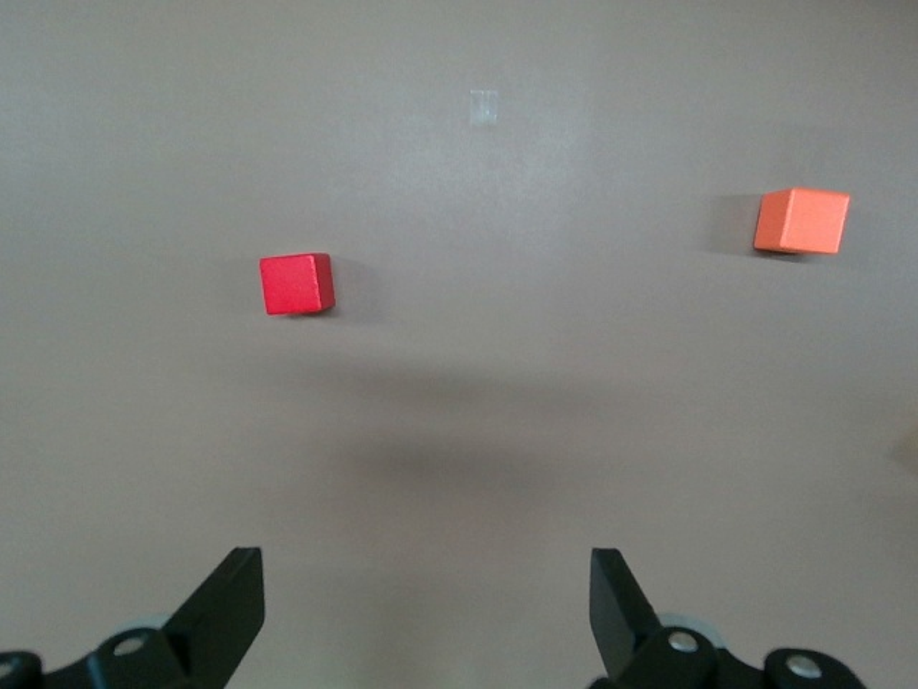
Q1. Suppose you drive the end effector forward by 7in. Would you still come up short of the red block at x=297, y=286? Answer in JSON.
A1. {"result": true}

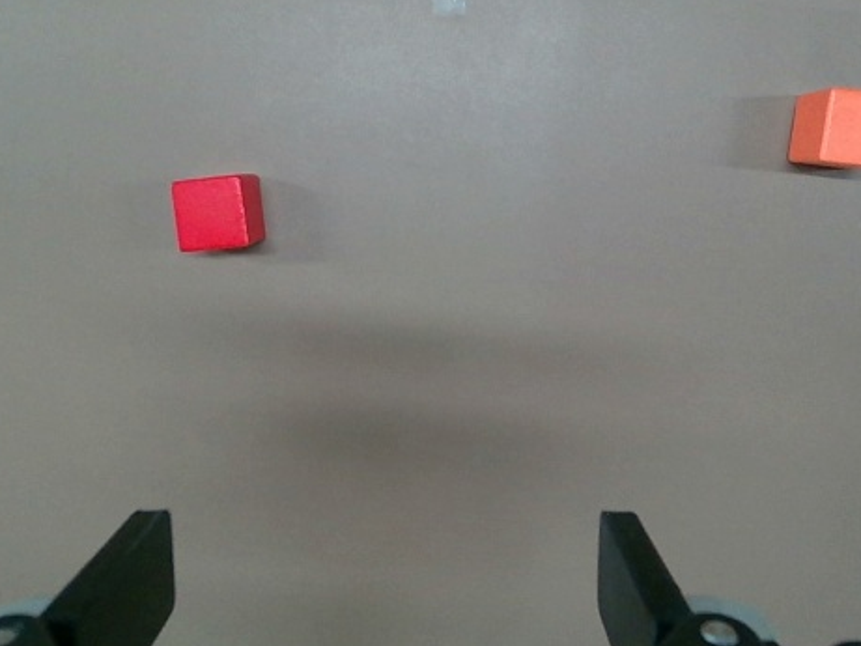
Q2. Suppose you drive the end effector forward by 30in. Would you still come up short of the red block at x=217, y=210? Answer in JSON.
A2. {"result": false}

